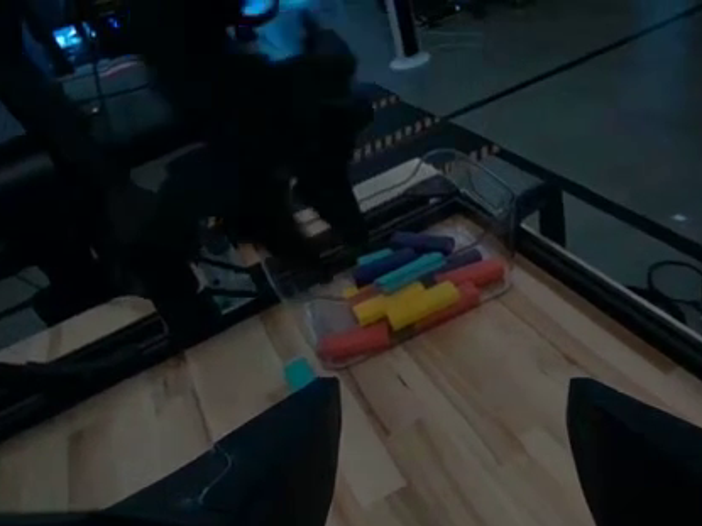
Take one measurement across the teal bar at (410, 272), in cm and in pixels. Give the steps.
Physical size: about 7.8 cm
Edges: (379, 288), (441, 257)
Apparent size = sqrt((441 - 379)^2 + (288 - 257)^2) = 69 px
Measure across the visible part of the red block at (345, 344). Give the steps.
Physical size: about 7.5 cm
Edges: (318, 351), (388, 334)
Apparent size = sqrt((388 - 318)^2 + (351 - 334)^2) = 72 px
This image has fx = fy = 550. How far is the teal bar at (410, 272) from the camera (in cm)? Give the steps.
Depth = focal length * physical size / apparent size = 550 * 7.8 / 69 = 62.2 cm
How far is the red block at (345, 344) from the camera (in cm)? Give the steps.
Depth = focal length * physical size / apparent size = 550 * 7.5 / 72 = 57.3 cm
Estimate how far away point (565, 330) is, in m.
0.539
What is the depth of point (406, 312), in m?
0.561
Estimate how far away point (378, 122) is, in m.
3.247
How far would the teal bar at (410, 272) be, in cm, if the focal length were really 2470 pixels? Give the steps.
Depth = focal length * physical size / apparent size = 2470 * 7.8 / 69 = 279.2 cm
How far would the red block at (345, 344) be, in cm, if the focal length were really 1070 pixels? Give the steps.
Depth = focal length * physical size / apparent size = 1070 * 7.5 / 72 = 111.5 cm
